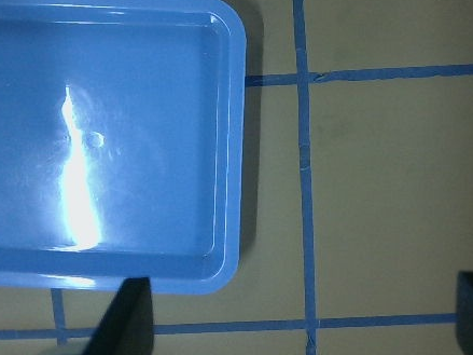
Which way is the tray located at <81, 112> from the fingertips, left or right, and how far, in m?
Best guess: 0.182 metres to the left.
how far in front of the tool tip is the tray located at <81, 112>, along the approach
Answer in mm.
That'd be 307 millimetres.
